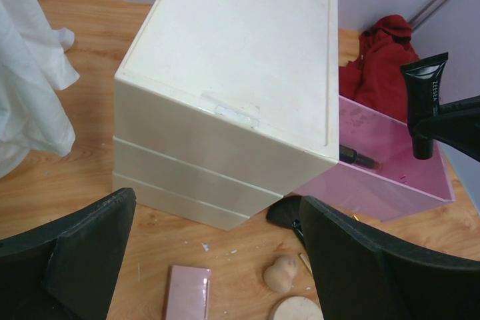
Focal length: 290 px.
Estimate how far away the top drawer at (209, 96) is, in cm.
23.3
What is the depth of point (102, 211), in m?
0.110
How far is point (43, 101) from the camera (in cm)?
20.2
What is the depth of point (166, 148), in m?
0.245
